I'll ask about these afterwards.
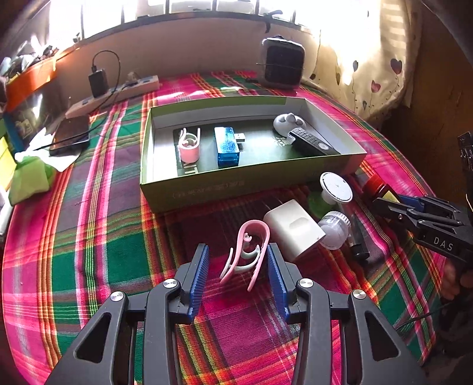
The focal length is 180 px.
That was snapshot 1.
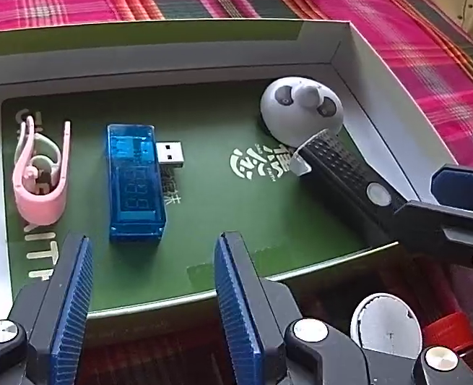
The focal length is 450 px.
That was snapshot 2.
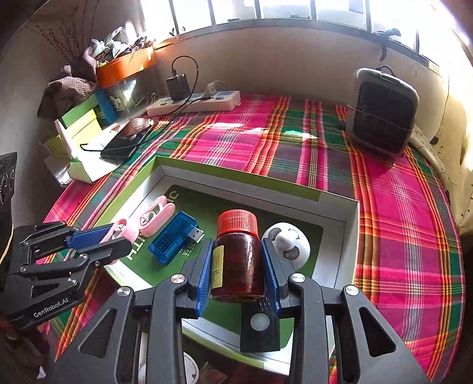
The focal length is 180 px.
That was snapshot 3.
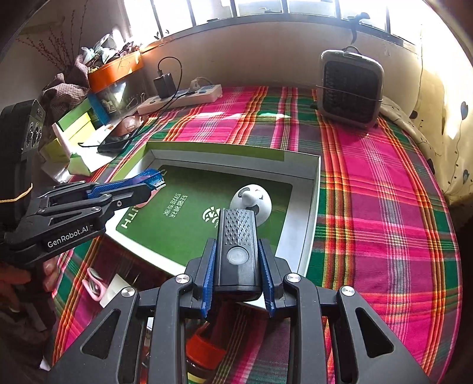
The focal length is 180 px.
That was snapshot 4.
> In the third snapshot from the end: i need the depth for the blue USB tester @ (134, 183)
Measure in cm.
approximately 17.9 cm
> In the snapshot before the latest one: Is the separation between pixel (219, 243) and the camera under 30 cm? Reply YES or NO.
YES
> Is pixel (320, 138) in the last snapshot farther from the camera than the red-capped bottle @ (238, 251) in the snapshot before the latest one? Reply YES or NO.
YES
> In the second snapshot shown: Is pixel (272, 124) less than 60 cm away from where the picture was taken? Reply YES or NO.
YES
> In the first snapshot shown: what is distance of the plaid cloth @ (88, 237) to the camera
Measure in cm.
approximately 12.3 cm
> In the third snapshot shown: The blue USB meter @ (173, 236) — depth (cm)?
approximately 16.4 cm
